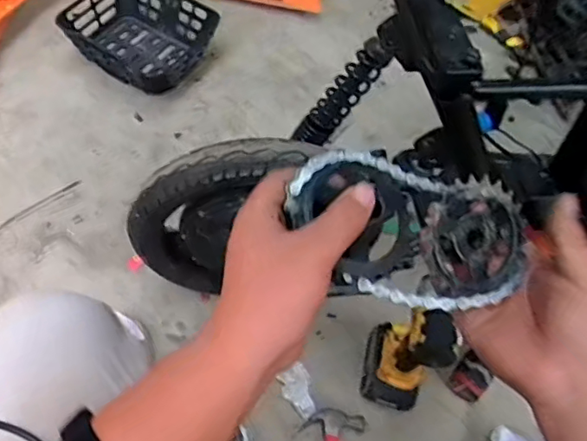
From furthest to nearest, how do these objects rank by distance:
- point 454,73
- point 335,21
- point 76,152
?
1. point 335,21
2. point 76,152
3. point 454,73

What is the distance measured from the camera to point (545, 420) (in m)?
0.422

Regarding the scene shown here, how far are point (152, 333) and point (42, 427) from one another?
0.604 meters

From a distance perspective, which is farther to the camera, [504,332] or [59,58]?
[59,58]

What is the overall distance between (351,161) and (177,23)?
95.4cm

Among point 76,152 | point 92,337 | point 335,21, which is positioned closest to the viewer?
point 92,337

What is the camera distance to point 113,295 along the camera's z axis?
97.9 centimetres

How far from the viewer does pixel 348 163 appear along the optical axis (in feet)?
1.301

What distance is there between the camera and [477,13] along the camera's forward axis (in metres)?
1.205

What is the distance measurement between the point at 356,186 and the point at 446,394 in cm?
72.6

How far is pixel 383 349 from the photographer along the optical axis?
900 millimetres

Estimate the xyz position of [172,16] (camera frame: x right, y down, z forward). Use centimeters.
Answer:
(-27.3, -46.1, 120.2)

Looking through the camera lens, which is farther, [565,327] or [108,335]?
[108,335]

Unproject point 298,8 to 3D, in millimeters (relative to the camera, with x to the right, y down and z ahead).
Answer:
(8, -501, 1298)

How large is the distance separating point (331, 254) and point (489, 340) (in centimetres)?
17.7

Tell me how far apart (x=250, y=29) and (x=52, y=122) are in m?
0.539

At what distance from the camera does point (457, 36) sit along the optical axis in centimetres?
50.6

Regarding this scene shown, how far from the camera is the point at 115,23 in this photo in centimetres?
121.7

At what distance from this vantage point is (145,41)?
1230 millimetres

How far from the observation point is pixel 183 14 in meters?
1.187

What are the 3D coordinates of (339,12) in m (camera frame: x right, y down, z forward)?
(0.103, -0.482, 1.291)

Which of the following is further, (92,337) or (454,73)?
(454,73)

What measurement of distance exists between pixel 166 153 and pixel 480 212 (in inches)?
31.24
